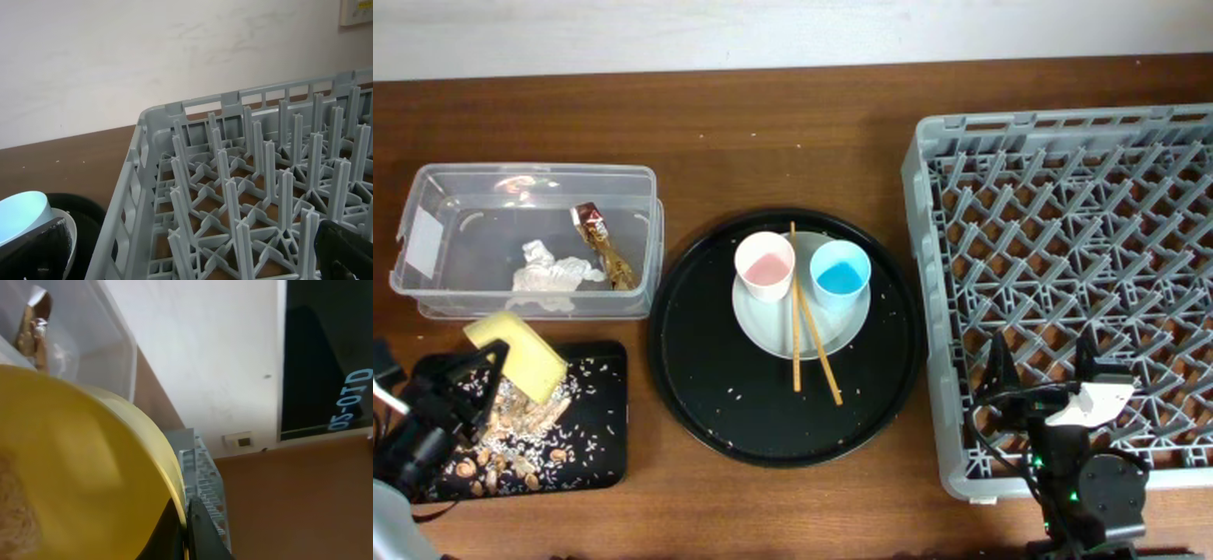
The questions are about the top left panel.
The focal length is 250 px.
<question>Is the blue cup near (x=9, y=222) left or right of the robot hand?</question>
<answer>Left</answer>
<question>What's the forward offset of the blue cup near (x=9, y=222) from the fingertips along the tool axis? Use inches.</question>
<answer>6 inches</answer>
